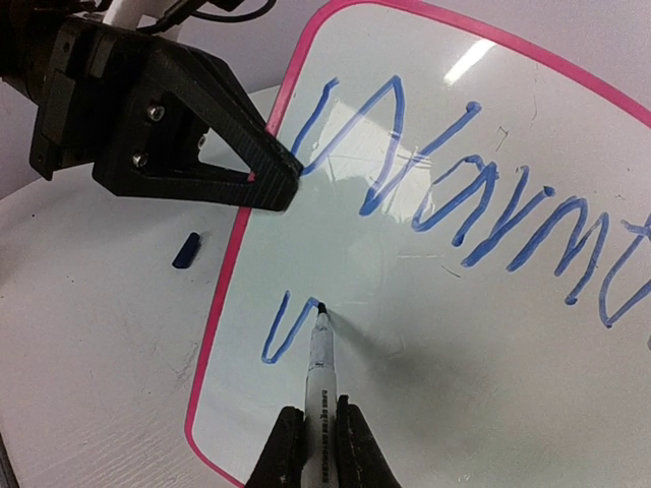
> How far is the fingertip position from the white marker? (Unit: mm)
18 mm
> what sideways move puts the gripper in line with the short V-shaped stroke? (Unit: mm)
22 mm to the left
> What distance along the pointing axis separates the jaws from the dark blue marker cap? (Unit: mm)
237 mm
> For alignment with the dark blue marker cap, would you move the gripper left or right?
Left
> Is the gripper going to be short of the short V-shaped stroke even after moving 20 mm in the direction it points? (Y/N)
Y
